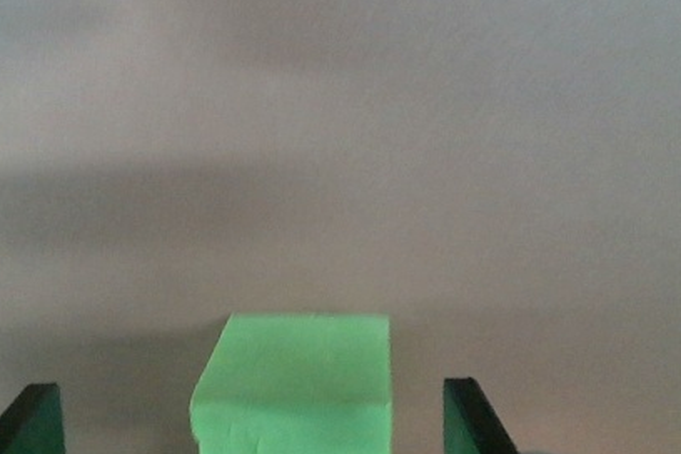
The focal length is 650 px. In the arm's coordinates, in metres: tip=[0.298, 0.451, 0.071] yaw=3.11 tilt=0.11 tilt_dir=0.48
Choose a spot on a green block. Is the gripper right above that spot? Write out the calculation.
Green block: at (294, 428)
Going straight down, the gripper lands at: (286, 277)
Offset right in the image ≈ 0.008 m
Offset up in the image ≈ -0.021 m
Image right, in the arm's axes = (cos(yaw), sin(yaw)) = (cos(3.11), sin(3.11)) = (-1.000, 0.032)
Image up, in the arm's axes = (-sin(yaw), cos(yaw)) = (-0.032, -1.000)
Move = offset right × image right + offset up × image up = 0.008 × (-1.000, 0.032) + (-0.021) × (-0.032, -1.000) = (-0.007, 0.021) m
Goal = tip + move = (0.298, 0.451) + (-0.007, 0.021) = (0.291, 0.472) m
Distance to move = √((-0.007)² + 0.021²) = 0.022 m
Lined up (within 0.02 m)? 0.022 ≥ 0.02, so no
